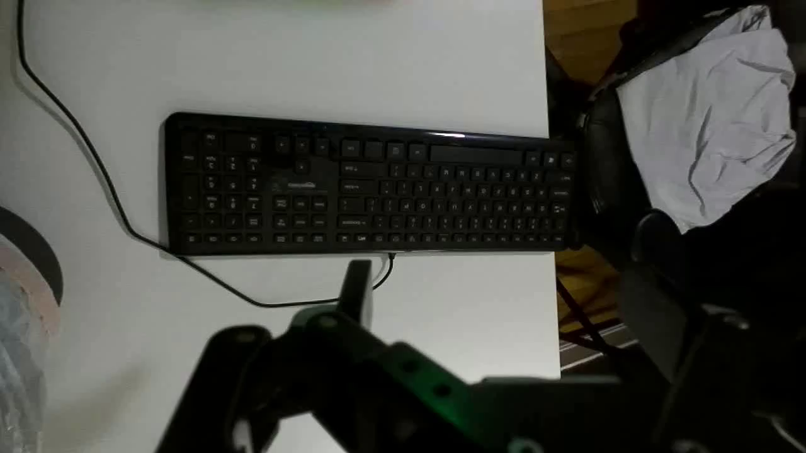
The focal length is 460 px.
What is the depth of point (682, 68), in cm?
88.0
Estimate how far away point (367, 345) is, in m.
0.101
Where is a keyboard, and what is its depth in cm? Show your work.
Location: (284, 186)
Endpoints: (166, 184), (572, 184)
Span in the image = 572 − 166 = 406 px
True span ≈ 44.2 cm
Distance = focal length × true span ÷ span in the image = 460 × 44.2 ÷ 406 = 50.1 cm
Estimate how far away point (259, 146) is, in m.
0.447
